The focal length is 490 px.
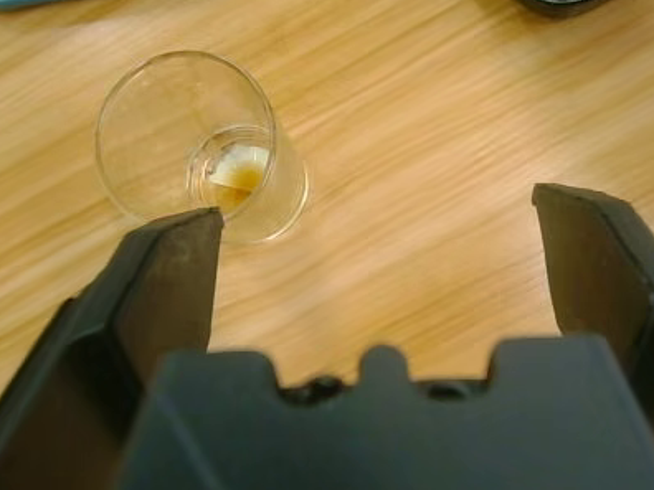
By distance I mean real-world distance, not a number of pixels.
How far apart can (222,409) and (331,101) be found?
0.789 feet

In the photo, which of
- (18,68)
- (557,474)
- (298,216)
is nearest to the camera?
(557,474)

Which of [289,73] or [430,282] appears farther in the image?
[289,73]

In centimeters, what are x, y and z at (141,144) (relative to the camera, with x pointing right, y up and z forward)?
(-8.0, 4.4, 22.3)

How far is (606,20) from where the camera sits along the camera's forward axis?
0.253 m

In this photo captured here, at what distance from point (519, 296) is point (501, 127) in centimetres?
9.2

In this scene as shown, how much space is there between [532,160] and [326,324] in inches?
5.59

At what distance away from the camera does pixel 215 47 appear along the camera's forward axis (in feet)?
0.939

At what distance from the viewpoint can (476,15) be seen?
0.265 metres

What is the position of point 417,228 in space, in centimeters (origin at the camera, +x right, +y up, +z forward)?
(4.9, 0.9, 26.1)

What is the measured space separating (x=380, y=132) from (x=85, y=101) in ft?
0.557

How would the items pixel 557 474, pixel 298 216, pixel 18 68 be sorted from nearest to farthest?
pixel 557 474 < pixel 298 216 < pixel 18 68

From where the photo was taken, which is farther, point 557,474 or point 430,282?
point 430,282

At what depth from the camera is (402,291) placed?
260mm

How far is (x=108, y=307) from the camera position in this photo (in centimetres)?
8.2

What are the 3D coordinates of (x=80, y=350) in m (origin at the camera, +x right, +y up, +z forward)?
(-0.037, -0.016, 0.078)

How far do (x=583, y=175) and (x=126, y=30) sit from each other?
0.270 metres

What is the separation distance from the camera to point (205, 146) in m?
0.282

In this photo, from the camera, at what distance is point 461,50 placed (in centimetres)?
26.5

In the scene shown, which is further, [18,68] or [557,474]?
[18,68]

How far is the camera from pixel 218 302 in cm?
27.5

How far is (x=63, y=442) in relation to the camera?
76 millimetres

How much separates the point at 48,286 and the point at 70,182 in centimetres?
5.9
